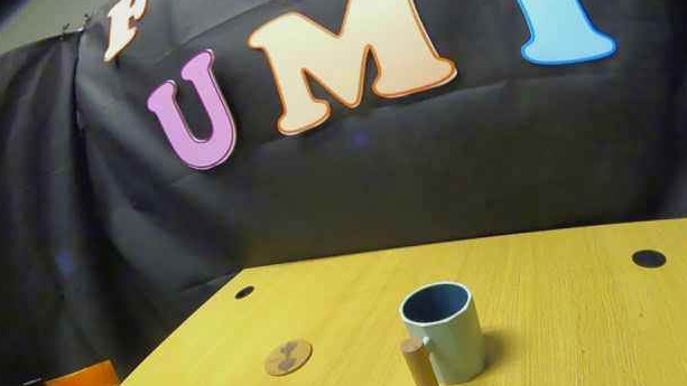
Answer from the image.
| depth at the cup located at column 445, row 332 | 0.308 metres |
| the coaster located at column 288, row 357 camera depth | 0.490 metres |
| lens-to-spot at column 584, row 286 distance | 0.398 metres |
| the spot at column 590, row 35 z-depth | 0.464 metres |
